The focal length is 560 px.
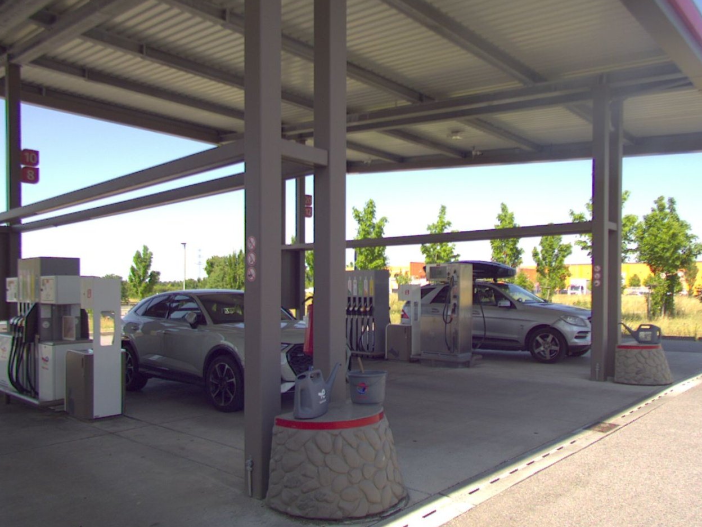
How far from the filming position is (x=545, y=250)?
32608mm

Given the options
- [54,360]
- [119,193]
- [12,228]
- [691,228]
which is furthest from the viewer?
[691,228]

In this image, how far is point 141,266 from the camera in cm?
3949

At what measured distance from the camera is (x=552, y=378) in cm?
956

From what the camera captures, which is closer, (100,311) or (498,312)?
(100,311)

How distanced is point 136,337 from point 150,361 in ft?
1.68

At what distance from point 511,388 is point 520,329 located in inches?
141

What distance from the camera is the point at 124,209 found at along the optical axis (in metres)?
6.87

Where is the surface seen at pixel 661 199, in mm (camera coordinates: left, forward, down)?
(-13754, 25394, -2745)

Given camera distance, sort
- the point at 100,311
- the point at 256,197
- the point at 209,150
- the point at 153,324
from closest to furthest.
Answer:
the point at 256,197, the point at 209,150, the point at 100,311, the point at 153,324

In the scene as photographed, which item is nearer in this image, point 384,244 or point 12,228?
point 12,228

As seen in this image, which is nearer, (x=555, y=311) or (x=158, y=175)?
(x=158, y=175)

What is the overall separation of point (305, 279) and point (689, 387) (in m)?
9.35

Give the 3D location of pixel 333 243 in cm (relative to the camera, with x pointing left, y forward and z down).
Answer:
(14, 442, -15)

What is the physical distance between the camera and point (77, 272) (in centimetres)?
771

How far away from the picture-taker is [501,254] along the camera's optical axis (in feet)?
89.5

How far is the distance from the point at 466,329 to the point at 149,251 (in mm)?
33548

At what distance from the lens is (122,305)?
6562 millimetres

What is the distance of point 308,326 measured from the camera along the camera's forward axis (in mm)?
4591

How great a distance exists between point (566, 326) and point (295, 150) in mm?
8800

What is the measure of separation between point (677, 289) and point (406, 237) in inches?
882

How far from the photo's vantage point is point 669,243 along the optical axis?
2464 cm

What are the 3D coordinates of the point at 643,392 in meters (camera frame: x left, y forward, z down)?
(-4.23, 8.16, 1.82)
